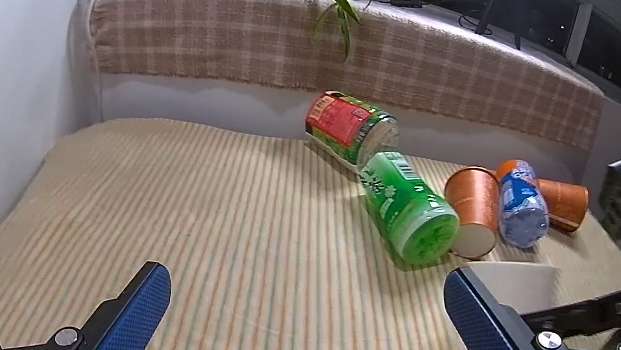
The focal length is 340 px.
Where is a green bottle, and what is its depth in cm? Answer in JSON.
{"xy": [418, 223], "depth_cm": 27.4}
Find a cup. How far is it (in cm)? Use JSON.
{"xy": [472, 188], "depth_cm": 32.7}
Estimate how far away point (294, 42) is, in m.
0.429
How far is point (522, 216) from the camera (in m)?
0.323
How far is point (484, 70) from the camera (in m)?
0.444
